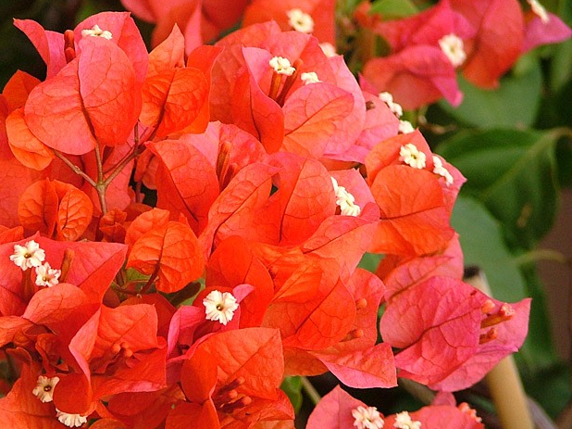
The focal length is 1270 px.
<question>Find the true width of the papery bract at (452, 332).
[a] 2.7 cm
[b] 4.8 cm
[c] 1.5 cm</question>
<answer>a</answer>
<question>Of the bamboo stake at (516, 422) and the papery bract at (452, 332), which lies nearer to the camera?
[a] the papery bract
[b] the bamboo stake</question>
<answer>a</answer>
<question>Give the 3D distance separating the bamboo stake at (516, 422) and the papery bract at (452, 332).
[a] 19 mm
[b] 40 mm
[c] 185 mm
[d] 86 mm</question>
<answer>d</answer>
